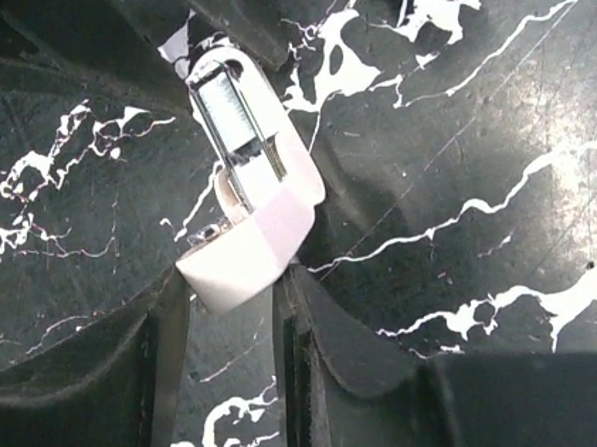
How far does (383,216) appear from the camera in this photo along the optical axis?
0.185 m

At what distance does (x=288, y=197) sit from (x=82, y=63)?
0.226 ft

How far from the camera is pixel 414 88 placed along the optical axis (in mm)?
179

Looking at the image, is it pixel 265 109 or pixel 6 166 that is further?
pixel 6 166

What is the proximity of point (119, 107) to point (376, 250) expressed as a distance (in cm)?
11.4

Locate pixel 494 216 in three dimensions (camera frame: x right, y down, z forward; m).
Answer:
(0.060, -0.002, 0.174)

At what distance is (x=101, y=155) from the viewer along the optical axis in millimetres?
220

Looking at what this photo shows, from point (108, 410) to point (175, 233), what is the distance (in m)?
0.149

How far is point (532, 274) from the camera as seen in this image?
172 mm

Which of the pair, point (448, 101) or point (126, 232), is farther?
point (126, 232)

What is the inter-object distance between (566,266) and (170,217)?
0.444 feet

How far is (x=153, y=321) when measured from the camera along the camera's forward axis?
0.099 meters

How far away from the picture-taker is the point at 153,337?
9.6cm

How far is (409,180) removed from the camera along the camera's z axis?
0.596 ft

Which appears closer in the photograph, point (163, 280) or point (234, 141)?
point (163, 280)

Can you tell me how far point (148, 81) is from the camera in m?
0.177

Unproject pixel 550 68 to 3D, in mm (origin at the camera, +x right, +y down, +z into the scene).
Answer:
(73, -45, 166)

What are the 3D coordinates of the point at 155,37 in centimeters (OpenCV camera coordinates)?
(-5.5, -7.1, 20.7)

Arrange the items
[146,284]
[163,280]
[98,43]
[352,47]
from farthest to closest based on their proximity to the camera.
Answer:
1. [146,284]
2. [352,47]
3. [98,43]
4. [163,280]

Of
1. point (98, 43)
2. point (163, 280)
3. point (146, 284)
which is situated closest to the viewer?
point (163, 280)

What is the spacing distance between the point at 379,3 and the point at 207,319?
127 millimetres

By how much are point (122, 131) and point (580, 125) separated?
6.26 inches

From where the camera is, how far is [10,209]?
0.238m
